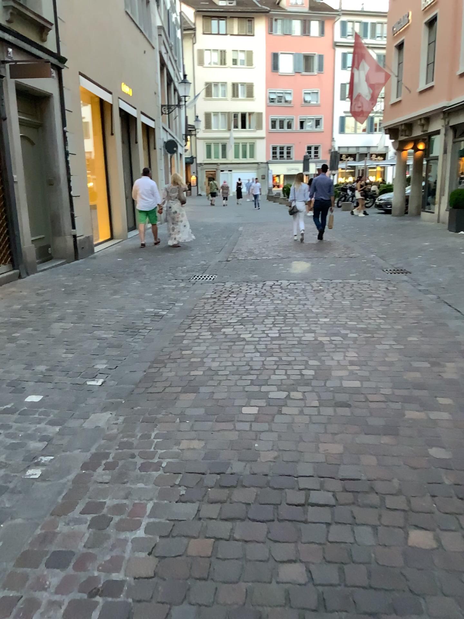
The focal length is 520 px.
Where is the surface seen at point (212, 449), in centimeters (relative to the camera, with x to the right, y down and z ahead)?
(-9, 73, 258)

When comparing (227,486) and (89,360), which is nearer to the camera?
(227,486)

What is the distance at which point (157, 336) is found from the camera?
456 centimetres

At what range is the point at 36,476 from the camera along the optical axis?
2.42 metres

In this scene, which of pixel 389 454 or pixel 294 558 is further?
pixel 389 454

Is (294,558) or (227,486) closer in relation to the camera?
(294,558)

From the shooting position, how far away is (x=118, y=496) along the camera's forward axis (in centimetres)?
222

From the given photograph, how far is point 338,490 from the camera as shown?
2189mm

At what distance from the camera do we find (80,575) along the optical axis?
5.84 ft

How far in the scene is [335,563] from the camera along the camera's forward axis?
177cm

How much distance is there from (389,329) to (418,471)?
7.73 ft

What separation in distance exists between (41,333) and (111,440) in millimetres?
2187

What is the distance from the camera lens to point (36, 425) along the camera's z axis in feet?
9.61

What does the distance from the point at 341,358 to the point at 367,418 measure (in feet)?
3.35

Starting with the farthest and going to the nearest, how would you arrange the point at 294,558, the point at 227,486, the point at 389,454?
the point at 389,454 > the point at 227,486 > the point at 294,558

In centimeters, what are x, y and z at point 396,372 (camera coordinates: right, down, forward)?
(114, 48, 355)

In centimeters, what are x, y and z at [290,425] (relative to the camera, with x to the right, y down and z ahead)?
(32, 67, 281)

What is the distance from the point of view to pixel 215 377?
3578 millimetres

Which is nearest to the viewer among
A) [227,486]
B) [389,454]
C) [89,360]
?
[227,486]

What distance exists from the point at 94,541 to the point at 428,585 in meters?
1.19

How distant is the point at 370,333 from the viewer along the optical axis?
443 cm

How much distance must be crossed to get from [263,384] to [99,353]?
1.48m

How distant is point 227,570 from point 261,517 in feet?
1.01
